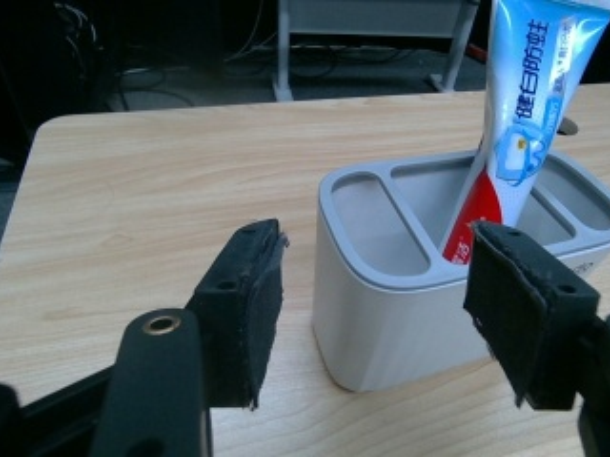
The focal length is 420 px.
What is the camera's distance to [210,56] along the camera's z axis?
1542mm

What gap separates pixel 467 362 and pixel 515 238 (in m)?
0.191

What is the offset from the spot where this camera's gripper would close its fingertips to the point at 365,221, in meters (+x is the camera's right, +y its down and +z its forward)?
(0.015, -0.011, 0.110)

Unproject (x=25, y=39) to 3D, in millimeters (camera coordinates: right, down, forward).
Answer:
(-732, -499, 1140)

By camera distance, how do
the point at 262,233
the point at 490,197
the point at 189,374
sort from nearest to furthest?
1. the point at 189,374
2. the point at 262,233
3. the point at 490,197

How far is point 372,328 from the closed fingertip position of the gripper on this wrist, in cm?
8.3

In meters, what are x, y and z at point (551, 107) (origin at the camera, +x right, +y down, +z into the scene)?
(0.112, -0.055, 0.179)

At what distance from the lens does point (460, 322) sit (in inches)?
7.76

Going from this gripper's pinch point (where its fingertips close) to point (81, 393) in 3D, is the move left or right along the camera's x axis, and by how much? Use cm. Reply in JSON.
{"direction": "left", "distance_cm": 5.1}

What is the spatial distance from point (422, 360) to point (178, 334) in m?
0.188

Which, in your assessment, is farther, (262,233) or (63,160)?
(63,160)

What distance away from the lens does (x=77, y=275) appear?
0.959ft

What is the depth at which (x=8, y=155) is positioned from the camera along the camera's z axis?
44.85 inches

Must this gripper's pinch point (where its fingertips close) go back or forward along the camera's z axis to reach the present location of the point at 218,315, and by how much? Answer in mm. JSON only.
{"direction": "back", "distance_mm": 41}

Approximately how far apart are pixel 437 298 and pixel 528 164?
77mm

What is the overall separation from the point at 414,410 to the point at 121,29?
1.893 metres

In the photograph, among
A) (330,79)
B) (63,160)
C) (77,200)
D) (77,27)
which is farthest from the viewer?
(330,79)

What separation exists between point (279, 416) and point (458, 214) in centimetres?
14.8

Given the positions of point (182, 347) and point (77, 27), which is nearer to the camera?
point (182, 347)

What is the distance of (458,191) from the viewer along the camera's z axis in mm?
232

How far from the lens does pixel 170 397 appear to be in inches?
2.09

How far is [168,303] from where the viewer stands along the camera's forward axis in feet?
0.919

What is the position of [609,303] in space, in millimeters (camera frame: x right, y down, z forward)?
(228, 57, 292)

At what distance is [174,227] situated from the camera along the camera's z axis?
0.327 m

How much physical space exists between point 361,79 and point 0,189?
1.393 m

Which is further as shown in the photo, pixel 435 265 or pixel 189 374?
pixel 435 265

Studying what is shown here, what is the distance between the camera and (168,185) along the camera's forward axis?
360mm
